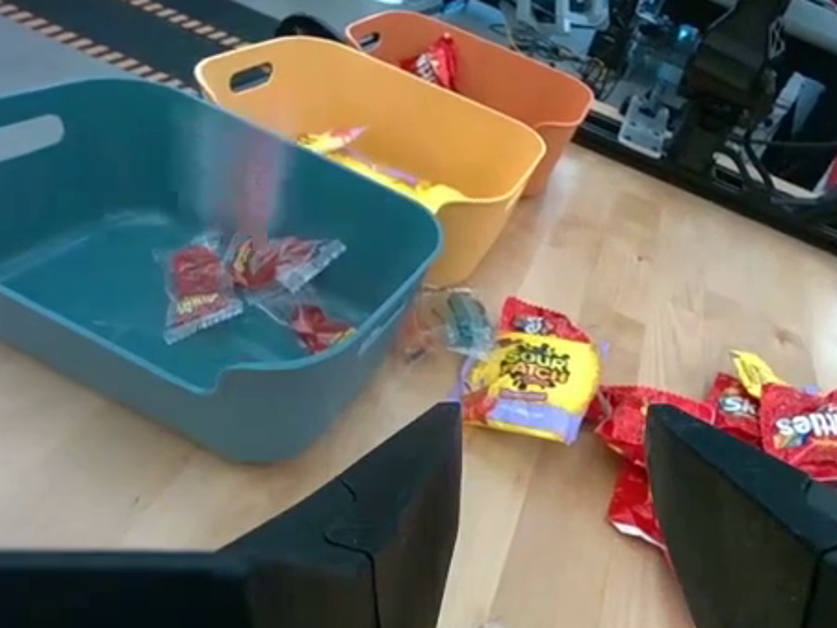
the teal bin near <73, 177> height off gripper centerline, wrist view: 0.8 in up
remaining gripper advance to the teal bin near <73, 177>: 8.7 in
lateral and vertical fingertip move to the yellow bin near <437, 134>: 2.6 in to the left; 1.4 in up
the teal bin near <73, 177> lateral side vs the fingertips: left
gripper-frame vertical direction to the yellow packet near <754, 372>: down
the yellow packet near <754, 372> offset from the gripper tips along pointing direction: 10.1 in
